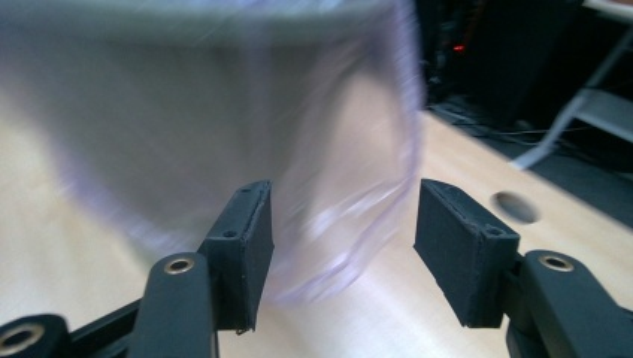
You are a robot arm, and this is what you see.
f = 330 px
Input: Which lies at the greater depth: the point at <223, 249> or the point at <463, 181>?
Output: point at <463, 181>
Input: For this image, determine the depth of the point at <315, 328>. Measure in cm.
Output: 22.9
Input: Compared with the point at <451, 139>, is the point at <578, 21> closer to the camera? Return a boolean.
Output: false
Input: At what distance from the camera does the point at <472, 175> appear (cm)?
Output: 39.8
